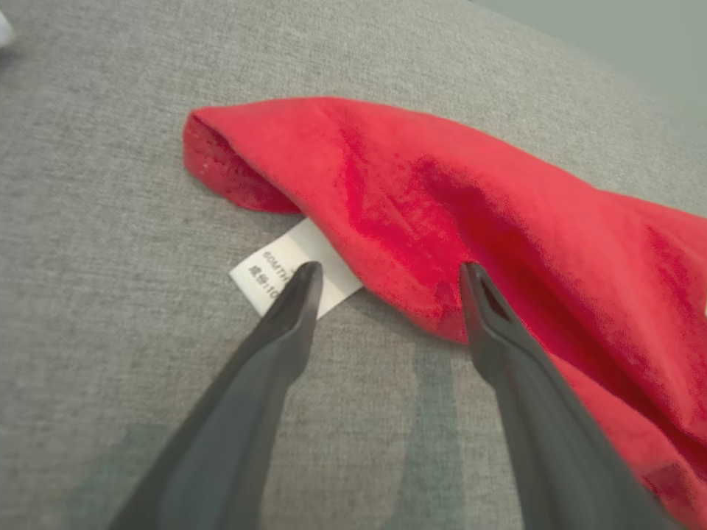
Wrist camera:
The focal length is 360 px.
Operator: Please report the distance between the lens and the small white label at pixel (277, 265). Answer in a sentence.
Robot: I'd say 10.6 cm.
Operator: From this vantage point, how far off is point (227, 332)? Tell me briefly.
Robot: About 9.8 cm.
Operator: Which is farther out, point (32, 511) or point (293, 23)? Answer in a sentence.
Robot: It's point (293, 23).
